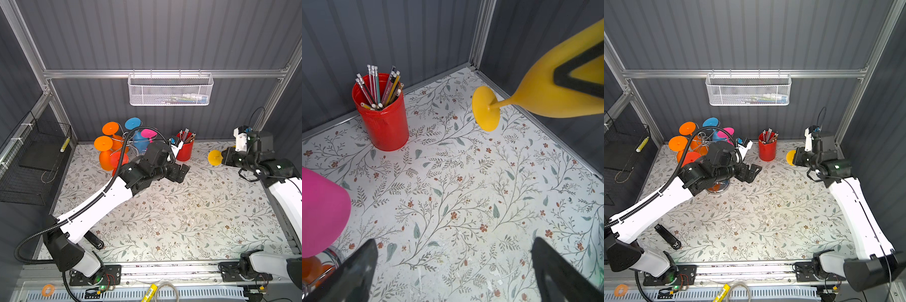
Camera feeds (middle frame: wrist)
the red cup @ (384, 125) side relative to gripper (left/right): left
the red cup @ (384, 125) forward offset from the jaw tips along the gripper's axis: 30.5 cm
